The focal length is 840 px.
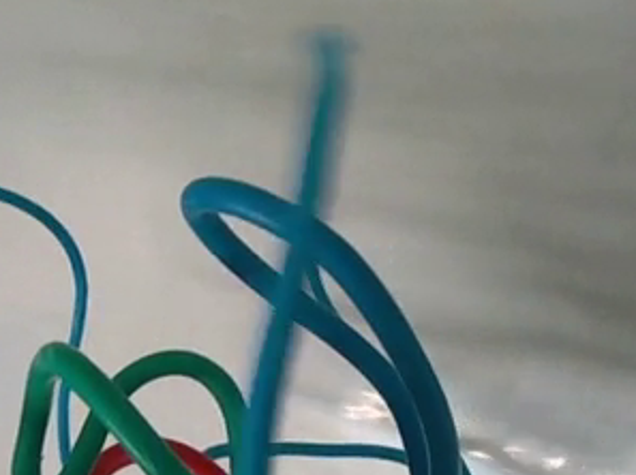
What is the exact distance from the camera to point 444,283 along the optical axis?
0.451ft

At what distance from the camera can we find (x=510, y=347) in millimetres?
133

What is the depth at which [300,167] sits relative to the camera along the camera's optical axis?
0.15m

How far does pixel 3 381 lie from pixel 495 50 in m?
0.15

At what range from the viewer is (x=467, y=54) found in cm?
12.9

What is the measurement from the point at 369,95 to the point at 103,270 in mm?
77

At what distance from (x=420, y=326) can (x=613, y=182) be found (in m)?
0.04

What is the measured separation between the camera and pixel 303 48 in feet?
0.48

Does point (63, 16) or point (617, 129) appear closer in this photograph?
point (617, 129)

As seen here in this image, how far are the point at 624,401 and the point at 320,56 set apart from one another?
7.4 centimetres

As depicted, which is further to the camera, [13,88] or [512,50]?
[13,88]

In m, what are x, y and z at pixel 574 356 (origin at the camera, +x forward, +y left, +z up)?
(0.127, -0.039, -0.018)

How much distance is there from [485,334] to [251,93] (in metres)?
0.06

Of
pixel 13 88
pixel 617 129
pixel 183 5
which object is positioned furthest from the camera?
pixel 13 88

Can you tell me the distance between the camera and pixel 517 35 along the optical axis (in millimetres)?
125

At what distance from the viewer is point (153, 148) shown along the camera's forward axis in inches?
6.67

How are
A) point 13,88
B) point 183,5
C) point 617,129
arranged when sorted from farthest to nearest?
1. point 13,88
2. point 183,5
3. point 617,129

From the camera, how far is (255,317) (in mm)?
162

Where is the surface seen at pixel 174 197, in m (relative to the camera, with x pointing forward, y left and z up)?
(0.169, 0.029, 0.008)

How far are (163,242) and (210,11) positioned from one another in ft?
0.15

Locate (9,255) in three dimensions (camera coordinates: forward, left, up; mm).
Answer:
(202, 75, -4)

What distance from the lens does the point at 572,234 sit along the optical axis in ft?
0.41
